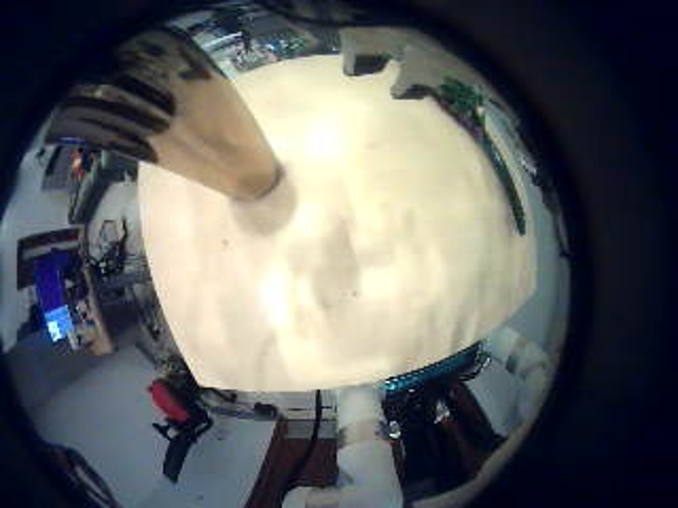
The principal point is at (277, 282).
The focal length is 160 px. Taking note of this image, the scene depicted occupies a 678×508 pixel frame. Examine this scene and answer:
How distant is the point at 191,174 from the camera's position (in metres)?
0.131

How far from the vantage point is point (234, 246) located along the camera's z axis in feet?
0.897

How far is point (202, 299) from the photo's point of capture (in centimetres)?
31.1

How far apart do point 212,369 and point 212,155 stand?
0.418 m

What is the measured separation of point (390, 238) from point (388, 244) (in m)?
0.011

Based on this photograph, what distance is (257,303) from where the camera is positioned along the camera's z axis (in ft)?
0.933

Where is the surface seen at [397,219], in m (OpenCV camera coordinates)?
(0.189, -0.100, 0.206)

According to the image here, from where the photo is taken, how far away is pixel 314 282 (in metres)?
0.255

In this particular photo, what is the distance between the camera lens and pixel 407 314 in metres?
0.227

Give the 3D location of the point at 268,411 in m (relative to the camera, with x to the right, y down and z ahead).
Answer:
(-0.110, 1.341, 1.342)

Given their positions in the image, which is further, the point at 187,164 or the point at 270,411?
the point at 270,411

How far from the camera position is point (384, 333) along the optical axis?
0.795 ft

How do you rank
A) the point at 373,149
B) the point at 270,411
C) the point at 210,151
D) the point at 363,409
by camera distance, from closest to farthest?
the point at 210,151 → the point at 373,149 → the point at 363,409 → the point at 270,411

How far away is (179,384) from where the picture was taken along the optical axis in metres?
1.180

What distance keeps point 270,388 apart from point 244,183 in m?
0.395

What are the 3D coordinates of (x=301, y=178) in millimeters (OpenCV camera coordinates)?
(37, -166, 227)

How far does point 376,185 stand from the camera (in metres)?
0.203

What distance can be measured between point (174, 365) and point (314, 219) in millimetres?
1977

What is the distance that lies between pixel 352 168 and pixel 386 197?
0.072m

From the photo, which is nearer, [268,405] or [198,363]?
[198,363]

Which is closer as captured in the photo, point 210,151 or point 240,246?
point 210,151

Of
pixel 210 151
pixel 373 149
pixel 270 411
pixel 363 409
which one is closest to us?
pixel 210 151

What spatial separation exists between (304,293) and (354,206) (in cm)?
16.3
